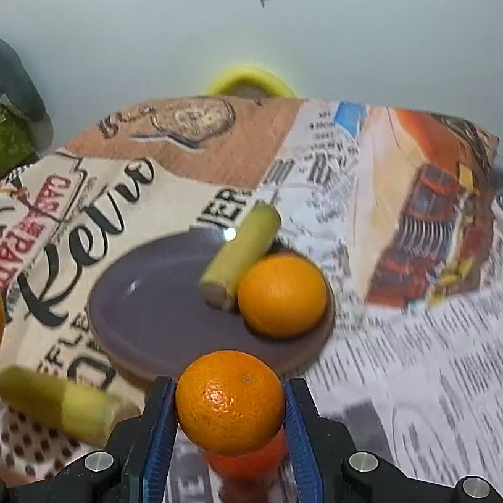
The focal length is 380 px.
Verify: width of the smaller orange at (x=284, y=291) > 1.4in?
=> yes
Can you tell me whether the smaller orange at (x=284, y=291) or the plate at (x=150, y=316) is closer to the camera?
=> The smaller orange, by the look of it.
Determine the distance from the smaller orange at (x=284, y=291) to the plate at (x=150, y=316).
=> Approximately 111mm.
